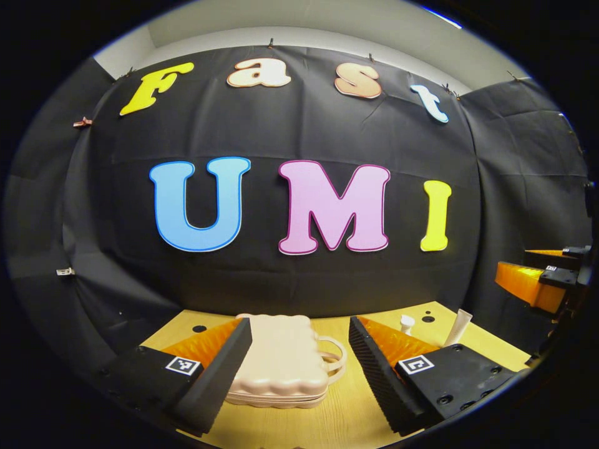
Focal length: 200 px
Query: Estimate the distance from the camera to pixel (x=191, y=206). (Unit: centimetres) Format: JSON
Result: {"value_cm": 57.3}
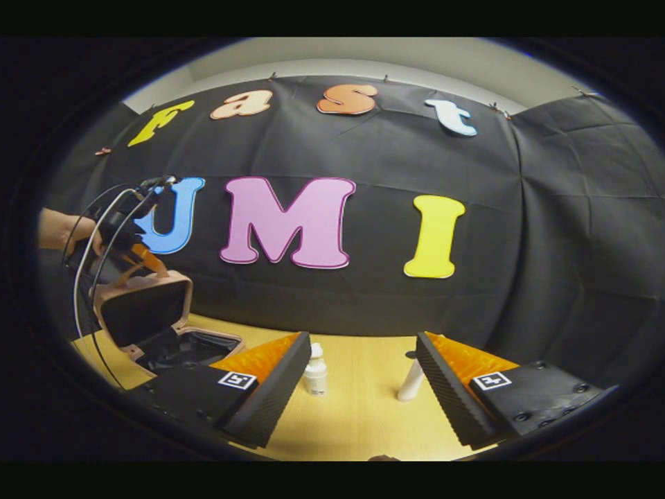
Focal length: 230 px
Query: Estimate the distance from the camera to pixel (x=253, y=152). (Unit: centimetres) Format: JSON
Result: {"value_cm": 56.5}
